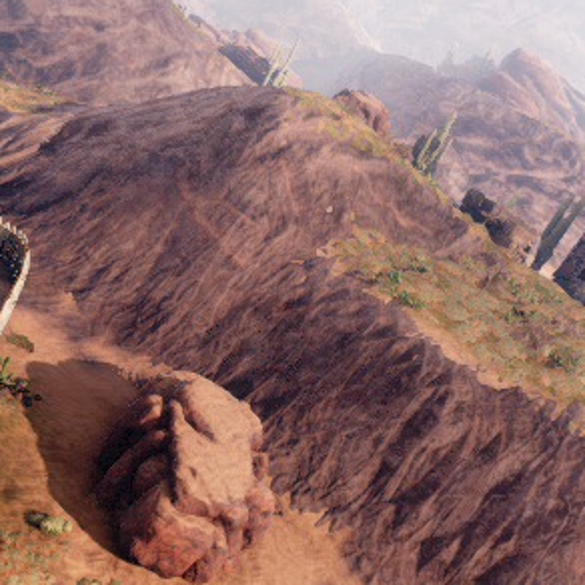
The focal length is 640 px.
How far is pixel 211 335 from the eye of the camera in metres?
17.5

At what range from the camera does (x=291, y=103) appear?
23392 mm

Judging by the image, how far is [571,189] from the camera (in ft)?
189

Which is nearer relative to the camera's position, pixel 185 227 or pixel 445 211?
pixel 185 227

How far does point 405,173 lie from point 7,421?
17.0 metres

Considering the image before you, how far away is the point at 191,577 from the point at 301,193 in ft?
42.9

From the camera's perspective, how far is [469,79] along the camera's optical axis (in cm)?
7372

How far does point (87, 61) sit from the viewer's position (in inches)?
1714

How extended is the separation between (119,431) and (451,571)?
780 cm

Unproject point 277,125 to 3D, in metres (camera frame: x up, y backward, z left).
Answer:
(5.09, -21.85, 0.42)

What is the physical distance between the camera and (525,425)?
48.1ft

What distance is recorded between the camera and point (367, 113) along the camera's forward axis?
31.0 m

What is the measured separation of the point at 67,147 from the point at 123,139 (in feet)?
6.86

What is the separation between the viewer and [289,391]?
628 inches

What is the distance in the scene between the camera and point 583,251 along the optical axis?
31173mm

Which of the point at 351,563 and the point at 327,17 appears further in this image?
the point at 327,17

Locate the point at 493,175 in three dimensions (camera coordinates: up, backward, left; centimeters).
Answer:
(982, -5868, -1787)

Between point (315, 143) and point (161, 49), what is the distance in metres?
29.5

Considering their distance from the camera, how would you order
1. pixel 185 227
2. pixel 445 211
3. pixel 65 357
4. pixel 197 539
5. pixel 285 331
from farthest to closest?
pixel 445 211, pixel 185 227, pixel 285 331, pixel 65 357, pixel 197 539

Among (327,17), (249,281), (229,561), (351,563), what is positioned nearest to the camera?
(229,561)

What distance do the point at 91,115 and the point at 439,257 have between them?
14.5 m

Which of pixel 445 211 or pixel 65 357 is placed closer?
pixel 65 357

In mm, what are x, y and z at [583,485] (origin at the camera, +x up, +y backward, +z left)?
(-4415, -13798, -6674)
